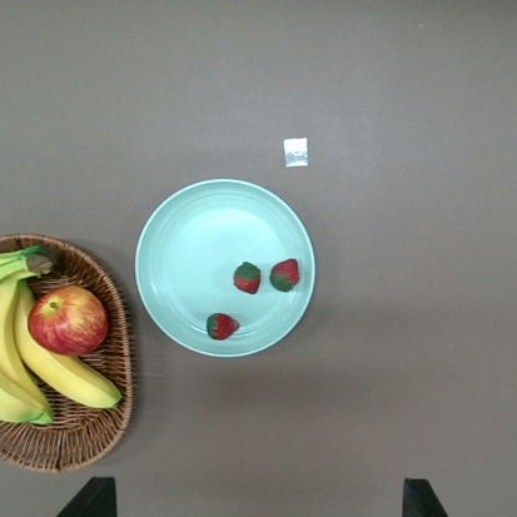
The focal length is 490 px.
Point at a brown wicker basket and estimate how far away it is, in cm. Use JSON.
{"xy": [83, 432], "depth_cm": 58.3}
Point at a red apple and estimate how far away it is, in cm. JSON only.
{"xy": [66, 318], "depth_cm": 49.3}
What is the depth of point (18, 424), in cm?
57.8
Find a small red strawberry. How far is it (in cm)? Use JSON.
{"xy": [222, 326], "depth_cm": 53.7}
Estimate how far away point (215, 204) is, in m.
0.54
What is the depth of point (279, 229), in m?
0.55
